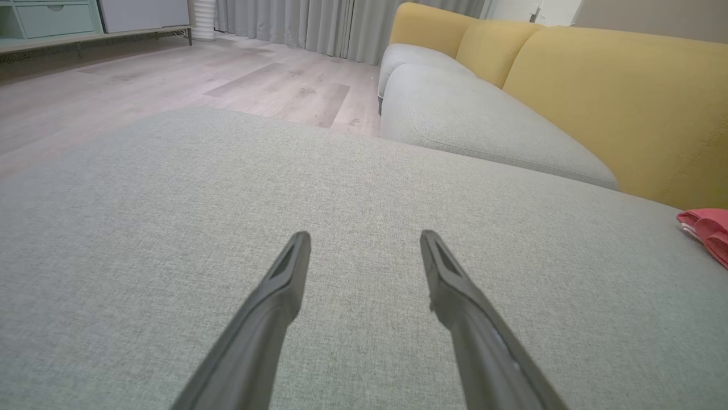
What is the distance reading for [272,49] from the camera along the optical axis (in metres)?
2.99

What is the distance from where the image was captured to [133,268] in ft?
0.59

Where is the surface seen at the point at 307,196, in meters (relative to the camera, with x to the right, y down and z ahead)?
(-0.054, -0.020, 0.268)

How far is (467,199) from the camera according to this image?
314 millimetres

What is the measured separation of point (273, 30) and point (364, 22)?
3.598 ft

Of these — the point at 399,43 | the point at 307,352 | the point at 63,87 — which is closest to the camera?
the point at 307,352

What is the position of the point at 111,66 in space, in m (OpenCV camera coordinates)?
(-1.566, -0.938, 1.637)

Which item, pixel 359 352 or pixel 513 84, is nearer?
pixel 359 352

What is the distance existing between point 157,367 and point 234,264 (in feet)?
0.24

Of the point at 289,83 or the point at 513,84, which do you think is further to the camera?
the point at 289,83

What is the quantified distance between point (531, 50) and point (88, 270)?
171.0cm

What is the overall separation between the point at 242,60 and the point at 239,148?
2.49 metres

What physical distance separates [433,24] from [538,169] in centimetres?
240.0

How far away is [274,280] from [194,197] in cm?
20.7

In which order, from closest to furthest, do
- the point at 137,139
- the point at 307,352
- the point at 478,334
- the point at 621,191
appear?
the point at 478,334 → the point at 307,352 → the point at 137,139 → the point at 621,191

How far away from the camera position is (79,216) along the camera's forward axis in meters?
0.21

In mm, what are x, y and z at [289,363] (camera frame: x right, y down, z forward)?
(-42, 83, 156)

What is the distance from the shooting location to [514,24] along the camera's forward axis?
1.60 meters

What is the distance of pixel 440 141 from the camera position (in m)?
0.62

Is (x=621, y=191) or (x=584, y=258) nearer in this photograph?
(x=584, y=258)

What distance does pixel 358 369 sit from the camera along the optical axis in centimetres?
16.0

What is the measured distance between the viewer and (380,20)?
315.2 cm

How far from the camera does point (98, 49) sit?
74.57 inches
